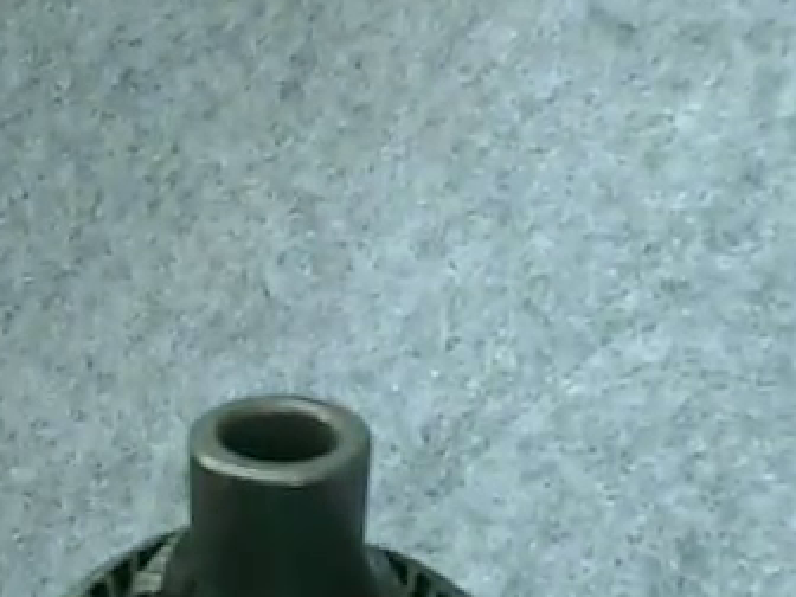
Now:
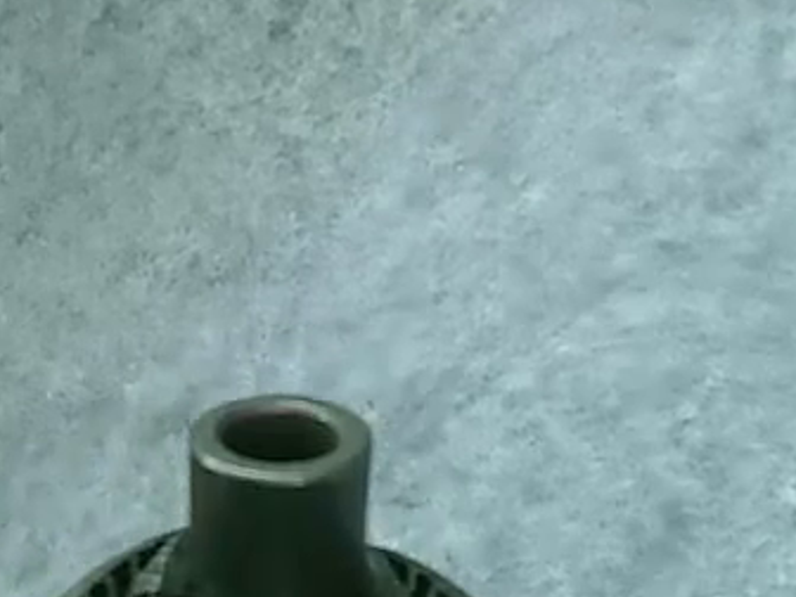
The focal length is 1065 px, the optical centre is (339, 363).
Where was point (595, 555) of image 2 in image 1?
[611, 591]
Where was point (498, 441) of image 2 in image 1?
[514, 484]
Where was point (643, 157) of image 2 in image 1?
[643, 199]
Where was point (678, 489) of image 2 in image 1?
[692, 523]
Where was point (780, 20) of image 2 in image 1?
[774, 61]
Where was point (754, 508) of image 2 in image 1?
[766, 538]
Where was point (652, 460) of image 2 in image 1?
[665, 496]
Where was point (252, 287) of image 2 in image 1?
[272, 340]
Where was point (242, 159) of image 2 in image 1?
[258, 216]
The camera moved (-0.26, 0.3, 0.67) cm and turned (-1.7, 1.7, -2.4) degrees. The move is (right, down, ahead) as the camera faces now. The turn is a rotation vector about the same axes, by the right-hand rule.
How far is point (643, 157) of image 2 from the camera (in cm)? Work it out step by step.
In image 1: (643, 199)
Lens distortion: small
Corrected for the turn = (643, 199) rotated by (1.7, -1.7, 2.4) degrees = (618, 180)
Shift in x = 618 − 643 = -25 px
Pixels from centre = 618 − 339 = 279 px
Depth = (focal length × move right − pixels from centre × move ahead) / shift = (1065 × (-0.26) − 279 × 0.67) / (-25) = (-276.9 − 186.93) / (-25) = -463.83 / (-25) = 18.6 cm
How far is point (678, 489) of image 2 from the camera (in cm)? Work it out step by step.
In image 1: (692, 523)
Lens distortion: small
Corrected for the turn = (692, 523) rotated by (1.7, -1.7, 2.4) degrees = (650, 503)
Shift in x = 650 − 678 = -28 px
Pixels from centre = 650 − 339 = 311 px
Depth = (focal length × move right − pixels from centre × move ahead) / shift = (1065 × (-0.26) − 311 × 0.67) / (-28) = (-276.9 − 208.37) / (-28) = -485.27 / (-28) = 17.3 cm
